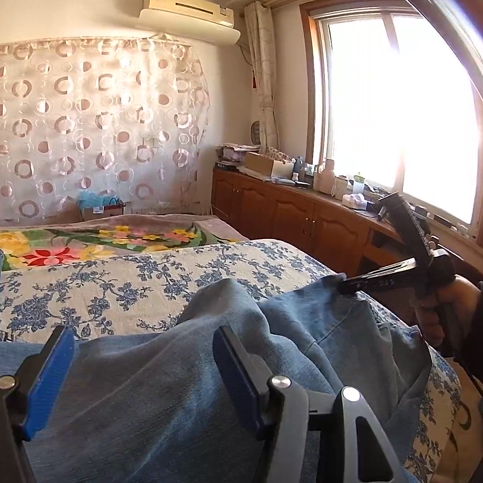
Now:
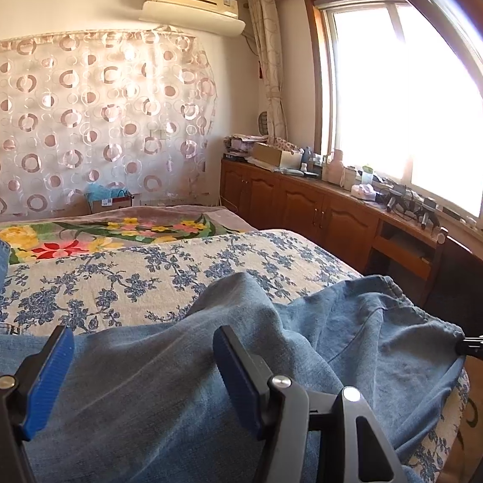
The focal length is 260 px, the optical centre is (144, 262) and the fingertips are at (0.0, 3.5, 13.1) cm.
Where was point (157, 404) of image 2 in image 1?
[148, 412]
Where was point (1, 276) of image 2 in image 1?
out of view
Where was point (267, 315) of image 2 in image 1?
[254, 320]
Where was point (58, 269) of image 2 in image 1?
[50, 276]
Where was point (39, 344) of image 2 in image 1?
[33, 350]
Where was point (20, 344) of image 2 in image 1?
[13, 352]
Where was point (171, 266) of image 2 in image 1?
[162, 275]
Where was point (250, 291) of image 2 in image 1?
[237, 297]
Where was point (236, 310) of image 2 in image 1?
[224, 316]
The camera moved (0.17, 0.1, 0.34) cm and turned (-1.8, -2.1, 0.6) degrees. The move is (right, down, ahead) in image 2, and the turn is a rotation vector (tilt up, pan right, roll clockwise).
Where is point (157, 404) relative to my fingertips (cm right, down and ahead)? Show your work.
Match in image 1: (148, 412)
Lens distortion: too large to triangulate
Estimated depth ≈ 10.2 cm
Right of the camera ≈ 0.6 cm
Down from the camera ≈ 6.3 cm
Offset = (right, down, depth) - fingertips = (0.6, 6.3, 10.2) - (0.0, 3.5, 13.1) = (0.6, 2.8, -2.9) cm
Between the fingers? no
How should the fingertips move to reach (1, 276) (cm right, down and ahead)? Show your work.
Match in image 1: out of view, so can't triangulate
Estimated depth ≈ 27.5 cm
Right of the camera ≈ -17.1 cm
Down from the camera ≈ 1.6 cm
Offset = (right, down, depth) - fingertips = (-17.1, 1.6, 27.5) - (0.0, 3.5, 13.1) = (-17.1, -1.9, 14.4) cm
Between the fingers? no
